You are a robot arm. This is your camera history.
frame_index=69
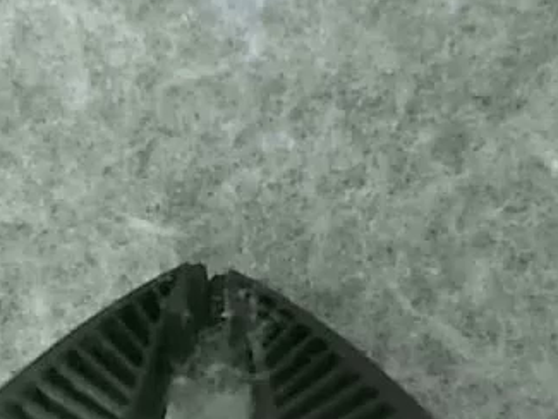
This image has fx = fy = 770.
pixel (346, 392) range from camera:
10.0 centimeters
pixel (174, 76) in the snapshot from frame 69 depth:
12.3 centimeters
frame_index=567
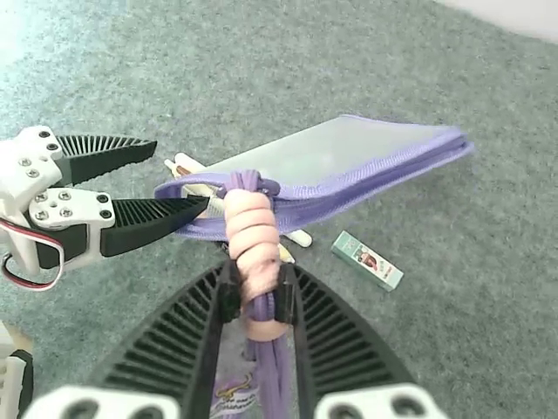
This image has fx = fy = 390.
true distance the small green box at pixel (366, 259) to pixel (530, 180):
18.8 centimeters
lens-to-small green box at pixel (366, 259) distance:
31.7 centimeters
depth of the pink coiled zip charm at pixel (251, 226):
13.5 centimeters
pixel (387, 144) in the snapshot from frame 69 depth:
12.3 centimeters
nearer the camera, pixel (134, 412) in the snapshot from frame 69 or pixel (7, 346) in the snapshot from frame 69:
Pixel (134, 412) in the snapshot from frame 69
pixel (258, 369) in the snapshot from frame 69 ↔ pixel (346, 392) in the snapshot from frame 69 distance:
1.3 centimeters
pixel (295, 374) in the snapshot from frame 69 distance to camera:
10.4 centimeters
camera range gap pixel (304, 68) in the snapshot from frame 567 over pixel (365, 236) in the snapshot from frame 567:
7.0 centimeters
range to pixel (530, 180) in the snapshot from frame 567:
37.3 centimeters
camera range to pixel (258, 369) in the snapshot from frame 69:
10.6 centimeters
